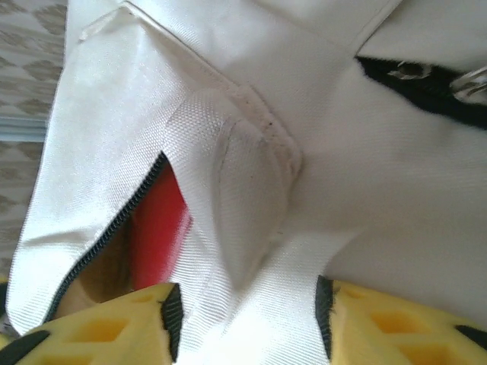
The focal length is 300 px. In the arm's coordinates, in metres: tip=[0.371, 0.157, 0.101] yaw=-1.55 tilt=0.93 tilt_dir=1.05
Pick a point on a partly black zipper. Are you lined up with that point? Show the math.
Partly black zipper: pixel (427, 85)
Spot straight below the gripper: (278, 284)
Gap right in the picture ≈ 0.043 m
Gap up in the picture ≈ 0.060 m
Picture right, in the arm's axes = (cos(yaw), sin(yaw)) = (cos(-1.55), sin(-1.55)) = (0.021, -1.000)
Picture up, in the arm's axes = (-sin(yaw), cos(yaw)) = (1.000, 0.021)
Move = gap right × picture right + gap up × picture up = 0.043 × (0.021, -1.000) + 0.060 × (1.000, 0.021) = (0.061, -0.042) m
Goal = tip + move = (0.371, 0.157) + (0.061, -0.042) = (0.432, 0.115) m
Length of the move = √(0.061² + (-0.042)²) = 0.074 m
Lined up (within 0.02 m)? 0.074 ≥ 0.02, so no
